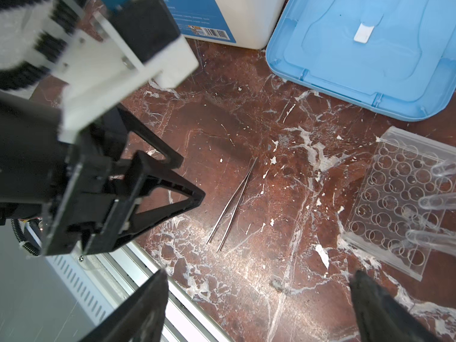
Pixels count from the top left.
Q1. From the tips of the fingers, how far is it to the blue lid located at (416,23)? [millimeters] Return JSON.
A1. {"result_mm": 359}

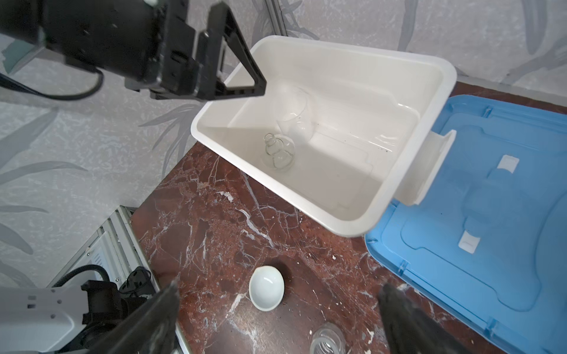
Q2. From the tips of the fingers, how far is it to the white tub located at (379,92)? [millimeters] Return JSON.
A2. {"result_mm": 340}

